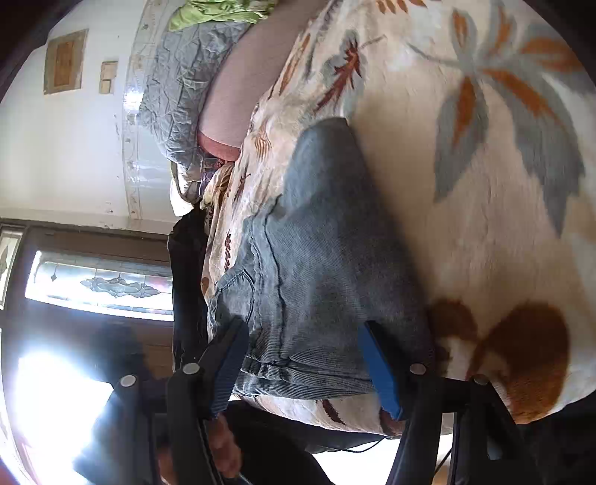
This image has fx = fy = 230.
Tell me if pixel [226, 207] is farther away than pixel [202, 406].
Answer: Yes.
At which pixel can you see the jeans, and how far away, in centimeters?
Answer: [327, 230], 13.8 centimeters
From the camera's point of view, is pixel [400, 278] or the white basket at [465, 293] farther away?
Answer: The camera can't see the white basket from here.
Locate any blanket and estimate the distance from the camera (centimeters).
Answer: [484, 224], 7.3 centimeters
What distance separates the grey quilt at [178, 85] from pixel [231, 341]?
Answer: 73.8 centimeters.
Give me the range from the camera to the dark garment at [186, 269].
Answer: 76.9 centimeters.
